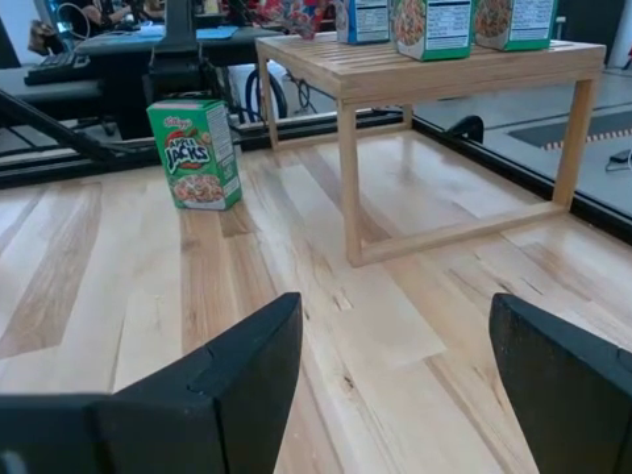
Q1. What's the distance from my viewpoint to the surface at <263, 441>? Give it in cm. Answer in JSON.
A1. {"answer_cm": 8}

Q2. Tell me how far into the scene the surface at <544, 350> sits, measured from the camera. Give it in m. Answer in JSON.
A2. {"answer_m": 0.07}

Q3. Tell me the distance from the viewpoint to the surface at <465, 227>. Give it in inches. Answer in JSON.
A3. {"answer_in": 17}

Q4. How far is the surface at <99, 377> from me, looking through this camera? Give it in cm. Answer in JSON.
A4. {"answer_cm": 31}

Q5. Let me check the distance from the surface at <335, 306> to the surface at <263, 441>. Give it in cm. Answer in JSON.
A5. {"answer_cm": 27}

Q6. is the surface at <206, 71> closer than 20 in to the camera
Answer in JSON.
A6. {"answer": false}

